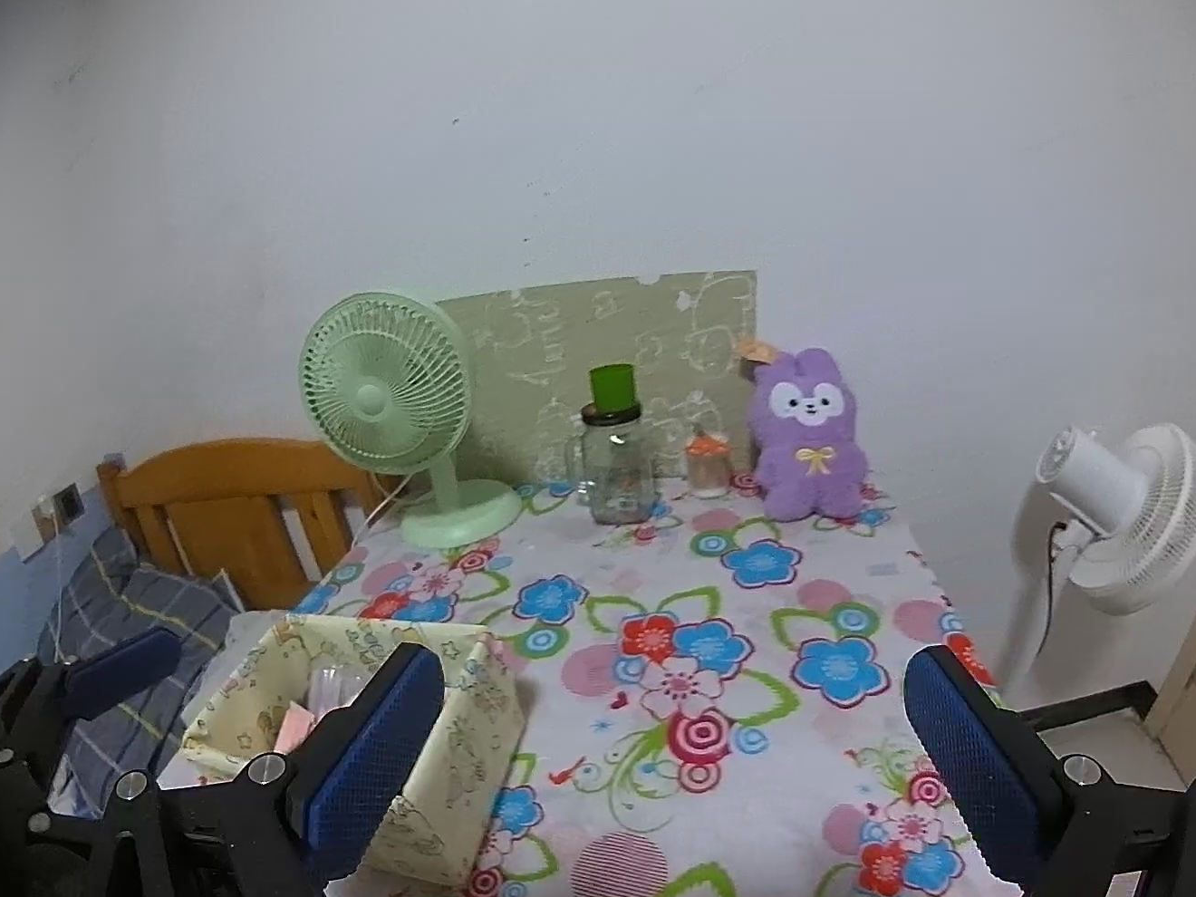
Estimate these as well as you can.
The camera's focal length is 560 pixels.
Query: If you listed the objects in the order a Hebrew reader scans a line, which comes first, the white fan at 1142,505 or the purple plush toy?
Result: The white fan
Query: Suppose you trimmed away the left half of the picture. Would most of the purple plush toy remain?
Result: Yes
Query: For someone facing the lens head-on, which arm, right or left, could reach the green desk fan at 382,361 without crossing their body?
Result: Right
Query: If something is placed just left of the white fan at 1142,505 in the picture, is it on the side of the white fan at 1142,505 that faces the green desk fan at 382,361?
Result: Yes
